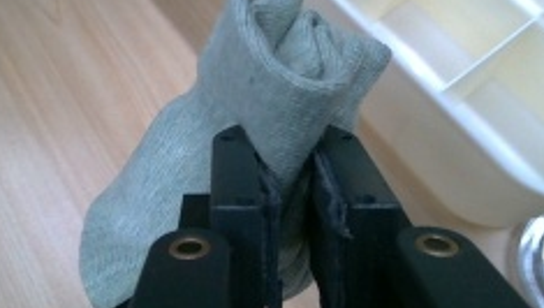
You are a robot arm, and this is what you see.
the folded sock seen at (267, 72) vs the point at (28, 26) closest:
folded sock seen at (267, 72)
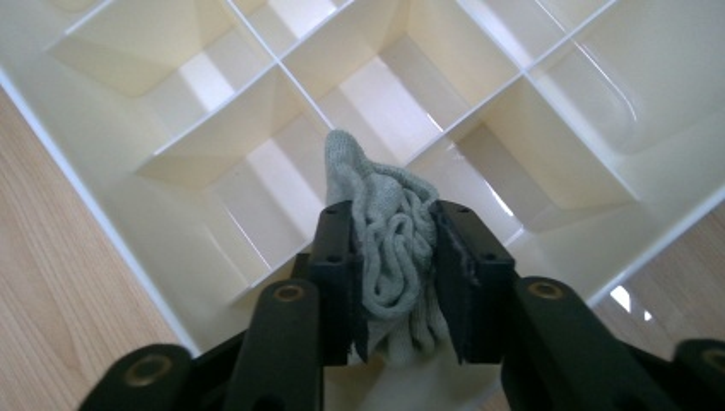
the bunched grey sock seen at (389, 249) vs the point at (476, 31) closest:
bunched grey sock seen at (389, 249)
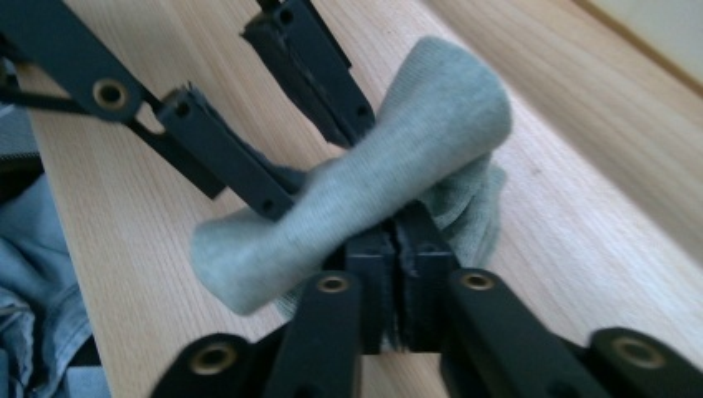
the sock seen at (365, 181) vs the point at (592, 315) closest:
sock seen at (365, 181)
